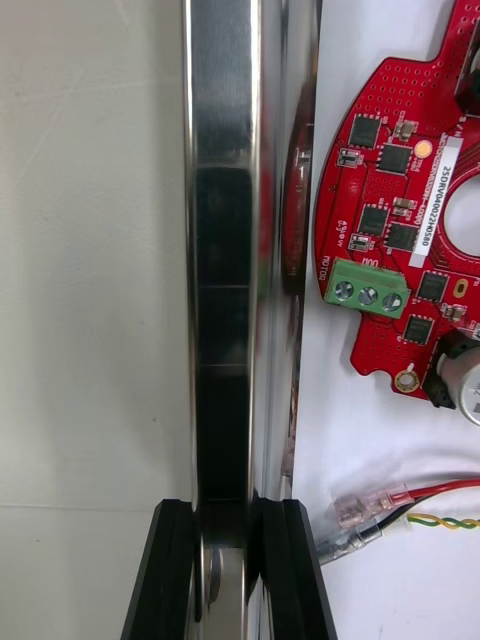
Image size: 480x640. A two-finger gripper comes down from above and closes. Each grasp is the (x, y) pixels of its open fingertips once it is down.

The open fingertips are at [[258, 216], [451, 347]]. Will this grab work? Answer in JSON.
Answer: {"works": false, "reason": "blocked"}

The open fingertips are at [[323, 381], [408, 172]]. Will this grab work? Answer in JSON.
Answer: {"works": true}

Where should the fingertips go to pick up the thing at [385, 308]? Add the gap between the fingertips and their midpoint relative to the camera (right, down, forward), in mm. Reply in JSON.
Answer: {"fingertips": [[349, 344], [372, 210]], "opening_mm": 31, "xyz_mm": [29, -9, 90]}

